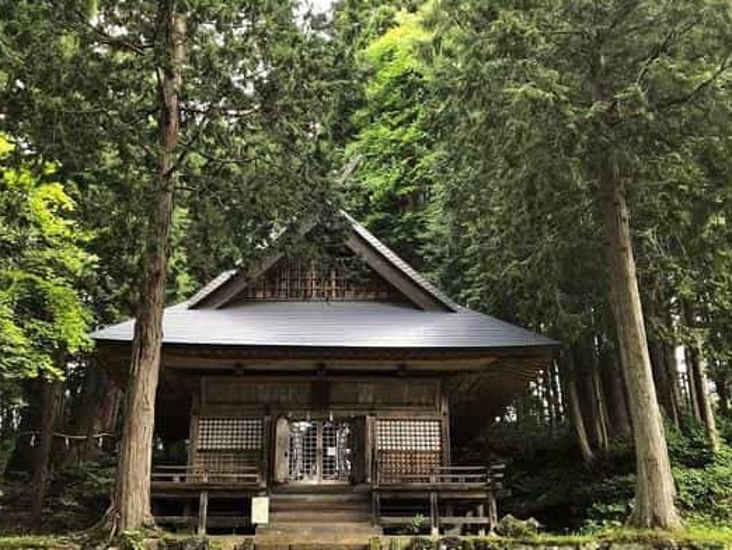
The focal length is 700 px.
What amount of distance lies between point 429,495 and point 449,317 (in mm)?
3722

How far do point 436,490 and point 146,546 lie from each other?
5042mm

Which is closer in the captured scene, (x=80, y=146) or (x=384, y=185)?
(x=80, y=146)

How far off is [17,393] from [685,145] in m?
15.2

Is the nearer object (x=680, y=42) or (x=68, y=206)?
(x=680, y=42)

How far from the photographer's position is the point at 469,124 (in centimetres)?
1167

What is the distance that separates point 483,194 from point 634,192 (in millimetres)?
2815

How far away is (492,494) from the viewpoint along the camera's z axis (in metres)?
12.0

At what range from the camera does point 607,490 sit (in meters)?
14.9

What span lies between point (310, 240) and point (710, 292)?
7.31 m

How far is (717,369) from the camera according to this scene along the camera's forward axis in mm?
16601

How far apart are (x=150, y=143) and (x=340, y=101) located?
275 centimetres

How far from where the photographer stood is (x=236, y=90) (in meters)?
9.49

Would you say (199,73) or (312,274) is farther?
(312,274)

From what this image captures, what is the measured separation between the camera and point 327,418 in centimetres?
1359

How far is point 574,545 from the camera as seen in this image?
930 centimetres

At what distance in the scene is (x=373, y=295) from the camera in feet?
50.4

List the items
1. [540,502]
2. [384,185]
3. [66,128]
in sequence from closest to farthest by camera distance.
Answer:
1. [66,128]
2. [540,502]
3. [384,185]

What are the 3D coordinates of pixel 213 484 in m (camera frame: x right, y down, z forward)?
(-2.62, 3.61, 11.81)

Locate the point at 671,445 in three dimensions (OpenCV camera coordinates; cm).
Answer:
(650, 366, 1532)

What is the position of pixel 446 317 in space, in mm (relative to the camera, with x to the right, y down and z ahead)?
(1607, 866, 14221)

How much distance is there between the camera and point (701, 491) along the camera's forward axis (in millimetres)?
13492

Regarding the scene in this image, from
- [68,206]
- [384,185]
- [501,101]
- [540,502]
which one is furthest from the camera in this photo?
[384,185]
